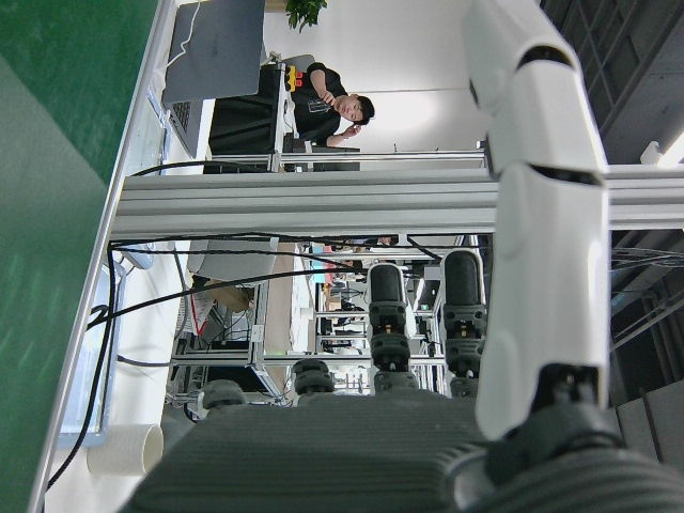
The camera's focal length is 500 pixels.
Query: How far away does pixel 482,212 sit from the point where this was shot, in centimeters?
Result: 48.6 centimeters.
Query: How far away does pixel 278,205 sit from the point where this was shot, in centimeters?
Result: 49.2 centimeters.
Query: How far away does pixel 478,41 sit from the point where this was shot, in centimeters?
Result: 9.5 centimeters.
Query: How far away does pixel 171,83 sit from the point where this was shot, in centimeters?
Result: 114.8 centimeters.
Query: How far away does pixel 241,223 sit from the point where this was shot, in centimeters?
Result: 48.9 centimeters.
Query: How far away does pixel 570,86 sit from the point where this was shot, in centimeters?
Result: 8.3 centimeters.
